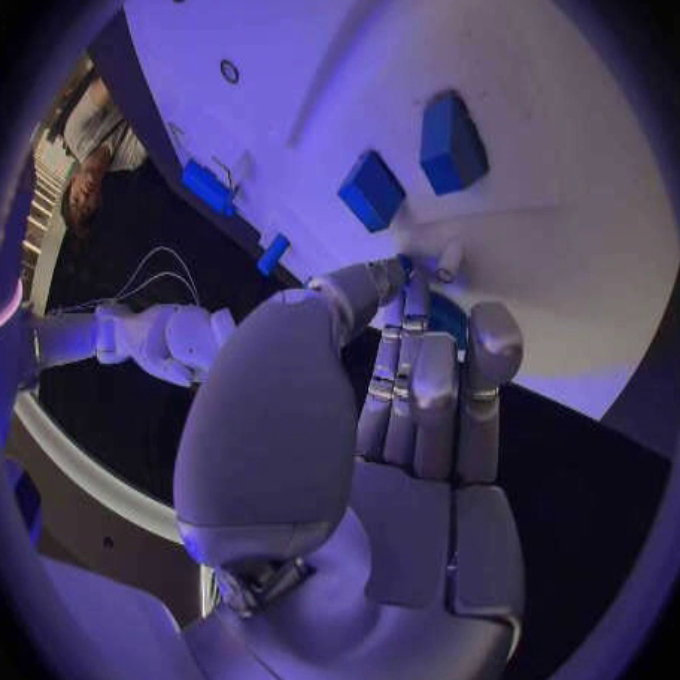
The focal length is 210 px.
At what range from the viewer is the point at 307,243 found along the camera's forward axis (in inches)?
7.29

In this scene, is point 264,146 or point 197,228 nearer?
point 264,146

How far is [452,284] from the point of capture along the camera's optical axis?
11.1cm

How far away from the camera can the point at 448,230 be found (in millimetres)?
81

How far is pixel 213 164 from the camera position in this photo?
0.111m

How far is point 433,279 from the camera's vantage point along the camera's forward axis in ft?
0.400

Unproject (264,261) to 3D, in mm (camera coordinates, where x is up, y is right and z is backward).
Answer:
(63, -75, -187)

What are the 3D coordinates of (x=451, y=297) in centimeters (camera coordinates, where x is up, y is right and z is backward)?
(2.4, 7.6, -12.5)

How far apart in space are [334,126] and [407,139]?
3.3 centimetres

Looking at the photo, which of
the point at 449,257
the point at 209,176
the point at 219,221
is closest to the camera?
the point at 449,257

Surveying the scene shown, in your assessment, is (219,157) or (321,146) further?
(219,157)

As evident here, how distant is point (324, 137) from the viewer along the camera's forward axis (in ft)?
0.241

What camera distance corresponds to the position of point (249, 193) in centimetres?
17.3

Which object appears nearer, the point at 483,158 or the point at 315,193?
the point at 483,158

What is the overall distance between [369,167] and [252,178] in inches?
5.28

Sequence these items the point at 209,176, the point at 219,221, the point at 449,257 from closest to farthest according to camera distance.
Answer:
1. the point at 449,257
2. the point at 209,176
3. the point at 219,221

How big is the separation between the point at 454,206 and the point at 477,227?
16 millimetres

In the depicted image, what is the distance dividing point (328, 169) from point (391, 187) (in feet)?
0.130

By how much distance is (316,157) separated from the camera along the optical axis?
87mm

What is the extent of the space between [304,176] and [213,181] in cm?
12.7

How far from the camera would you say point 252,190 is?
6.48 inches

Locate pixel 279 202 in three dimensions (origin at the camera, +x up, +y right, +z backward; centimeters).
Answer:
(9.5, -5.2, -15.3)

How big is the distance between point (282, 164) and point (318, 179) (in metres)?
0.030
